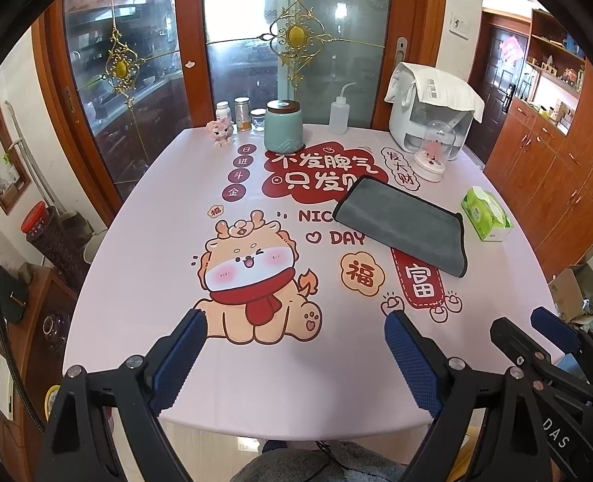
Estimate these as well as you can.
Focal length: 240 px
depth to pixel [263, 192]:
53.6 cm
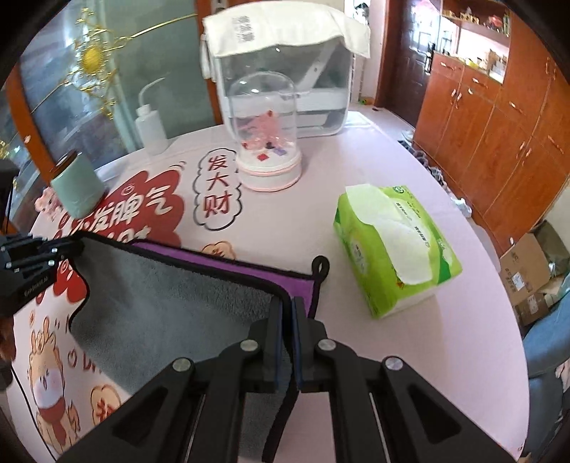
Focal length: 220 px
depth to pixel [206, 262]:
25.3 cm
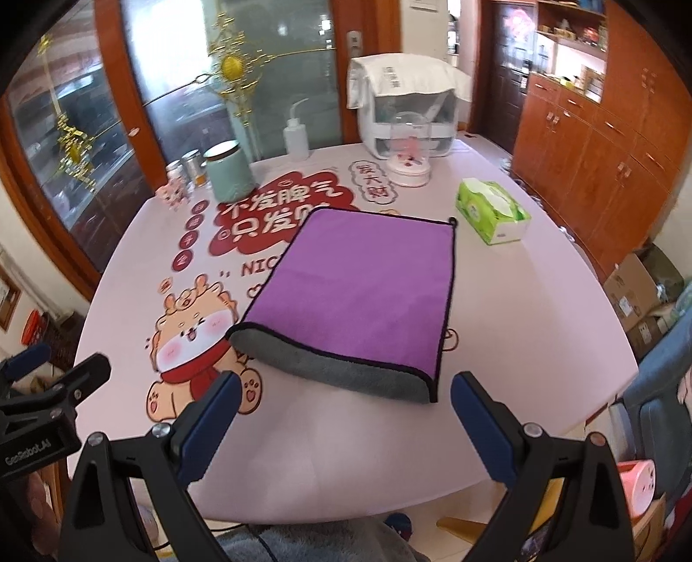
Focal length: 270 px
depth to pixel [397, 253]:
44.5 cm
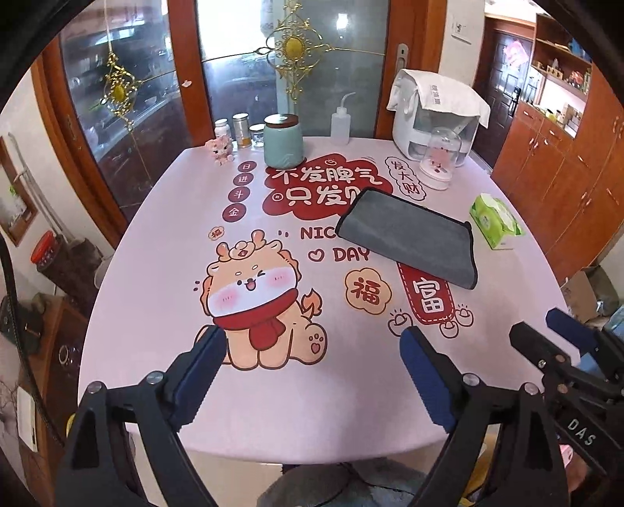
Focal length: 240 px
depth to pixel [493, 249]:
45.5 cm
